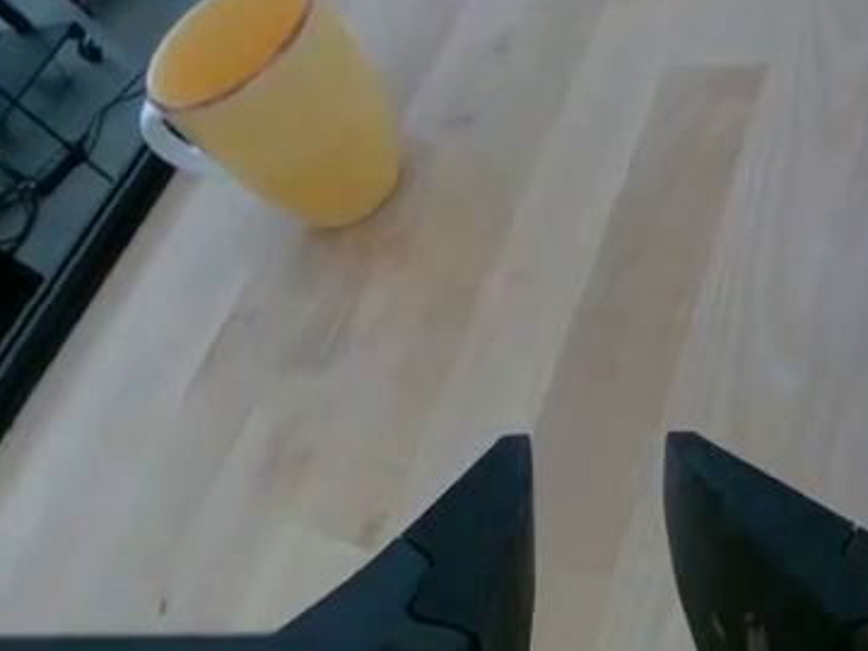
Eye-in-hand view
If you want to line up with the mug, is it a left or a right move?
Left.
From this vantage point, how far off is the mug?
12.6 inches.
